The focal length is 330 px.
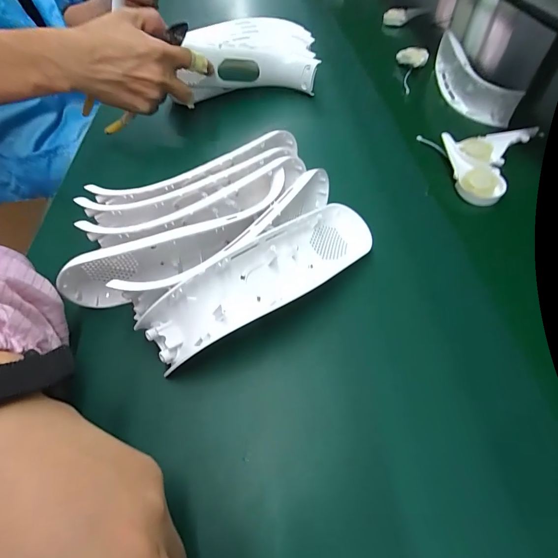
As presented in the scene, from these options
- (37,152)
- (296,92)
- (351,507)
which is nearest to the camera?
(351,507)

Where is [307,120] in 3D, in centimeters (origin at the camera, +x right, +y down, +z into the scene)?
(3.8, -21.1, 43.8)

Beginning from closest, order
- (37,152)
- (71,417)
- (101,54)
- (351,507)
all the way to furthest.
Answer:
(71,417) → (101,54) → (351,507) → (37,152)

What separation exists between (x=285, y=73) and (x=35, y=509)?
1.637 ft

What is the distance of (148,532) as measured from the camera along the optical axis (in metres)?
0.125

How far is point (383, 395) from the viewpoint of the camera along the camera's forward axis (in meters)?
0.402

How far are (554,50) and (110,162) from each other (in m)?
1.411

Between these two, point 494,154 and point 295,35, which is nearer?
point 494,154

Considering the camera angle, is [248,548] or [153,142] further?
[153,142]

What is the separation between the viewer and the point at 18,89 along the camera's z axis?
0.326 meters

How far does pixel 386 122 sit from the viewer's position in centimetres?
43.2

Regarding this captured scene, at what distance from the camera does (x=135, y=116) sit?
1.308 feet

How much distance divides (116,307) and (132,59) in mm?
254

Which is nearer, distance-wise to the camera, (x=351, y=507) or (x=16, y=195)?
(x=351, y=507)

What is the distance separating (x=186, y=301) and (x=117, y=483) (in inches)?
4.49

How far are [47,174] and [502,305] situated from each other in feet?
2.561

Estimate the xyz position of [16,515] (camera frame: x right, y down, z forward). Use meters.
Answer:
(-0.090, 0.081, 0.112)

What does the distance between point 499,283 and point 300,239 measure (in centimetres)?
24.9

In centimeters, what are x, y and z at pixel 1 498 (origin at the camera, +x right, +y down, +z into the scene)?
(-9.7, 7.6, 11.5)

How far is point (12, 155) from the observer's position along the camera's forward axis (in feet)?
2.017

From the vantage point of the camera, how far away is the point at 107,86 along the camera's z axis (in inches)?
13.38

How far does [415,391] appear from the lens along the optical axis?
39.2cm

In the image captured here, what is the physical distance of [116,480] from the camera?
0.131 m
